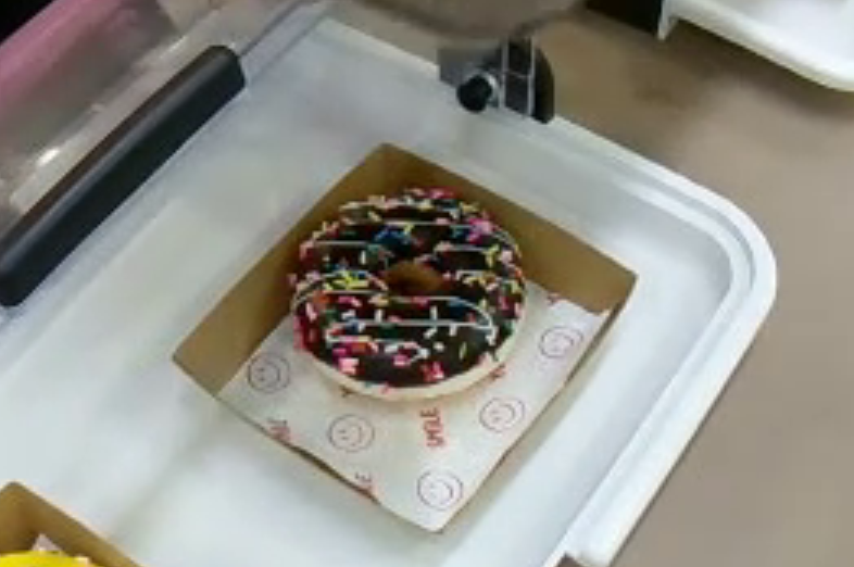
Judging by the image, how wide do you think the sprinkled chocolate donut at pixel x=409, y=294 is? (Unit: mm) Roughly is fine. Leave out the unit.
91
Need depth of the sprinkled chocolate donut at pixel x=409, y=294 from the camera. (Unit: mm) Roughly is fine. Leave out the unit.
454
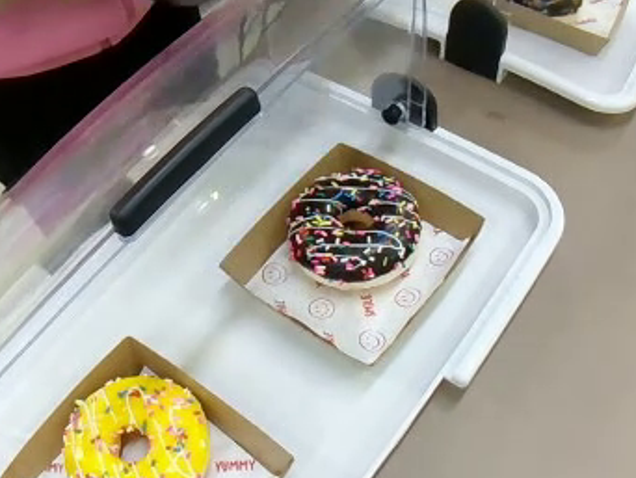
Need depth of the sprinkled chocolate donut at pixel x=354, y=229 from the camera. (Unit: mm) Roughly is fine. Leave out the unit.
453
